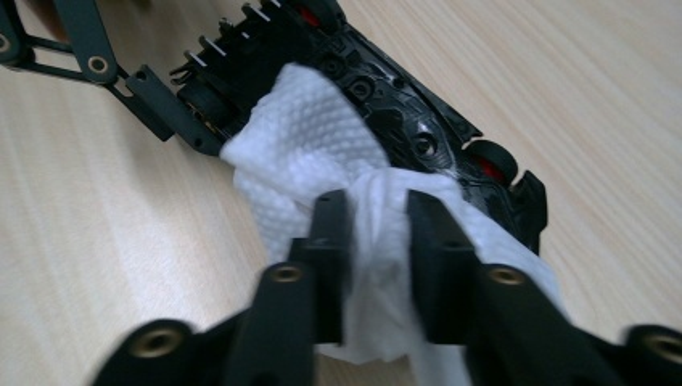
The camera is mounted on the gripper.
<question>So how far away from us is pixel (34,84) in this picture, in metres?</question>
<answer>About 0.157 metres.</answer>
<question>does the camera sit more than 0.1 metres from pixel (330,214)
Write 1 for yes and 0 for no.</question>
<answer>0</answer>
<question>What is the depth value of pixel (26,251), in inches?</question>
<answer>About 4.9 inches.</answer>
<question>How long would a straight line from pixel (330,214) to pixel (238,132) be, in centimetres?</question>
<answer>About 4.1 centimetres.</answer>
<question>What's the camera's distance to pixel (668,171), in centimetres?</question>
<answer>About 17.0 centimetres.</answer>
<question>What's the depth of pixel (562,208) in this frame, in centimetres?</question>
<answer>About 15.5 centimetres.</answer>
